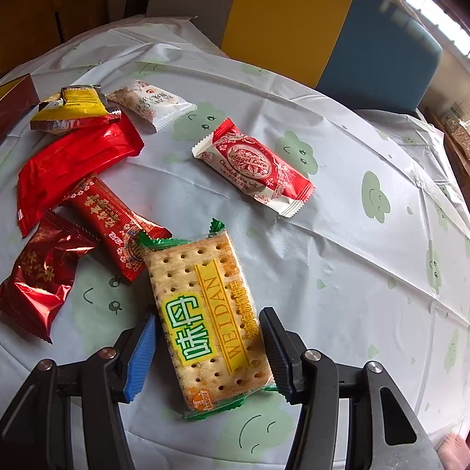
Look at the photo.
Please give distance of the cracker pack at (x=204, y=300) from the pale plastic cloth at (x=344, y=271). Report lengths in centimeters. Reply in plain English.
The cracker pack at (x=204, y=300) and the pale plastic cloth at (x=344, y=271) sit about 11.2 cm from each other.
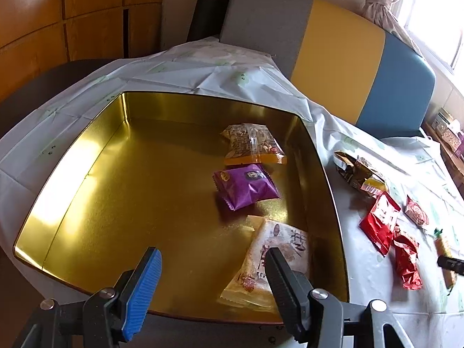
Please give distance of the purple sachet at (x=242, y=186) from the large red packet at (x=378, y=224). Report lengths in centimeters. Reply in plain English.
The purple sachet at (x=242, y=186) and the large red packet at (x=378, y=224) sit about 20.6 cm from each other.
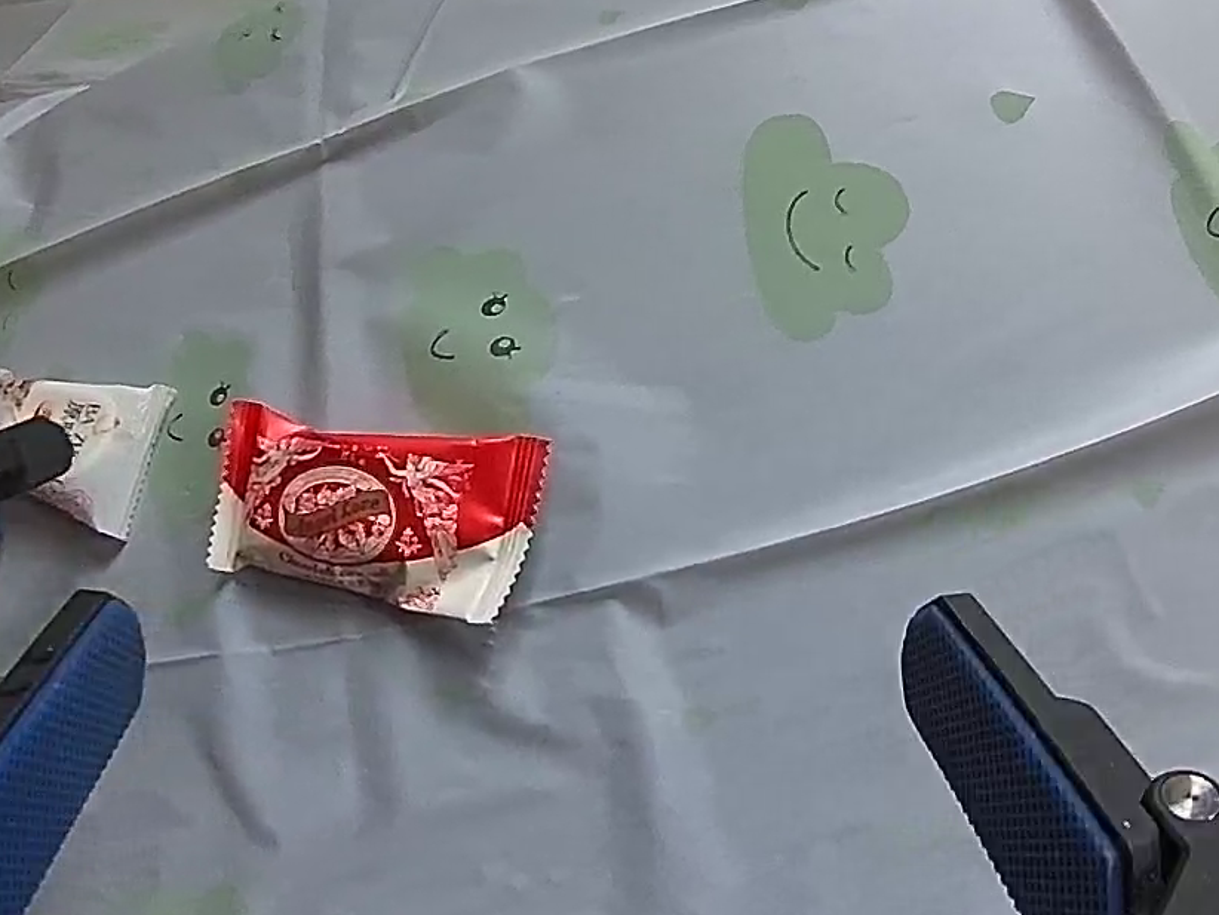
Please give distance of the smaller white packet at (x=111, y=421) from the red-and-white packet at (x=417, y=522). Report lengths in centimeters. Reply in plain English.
The smaller white packet at (x=111, y=421) and the red-and-white packet at (x=417, y=522) sit about 11.8 cm from each other.
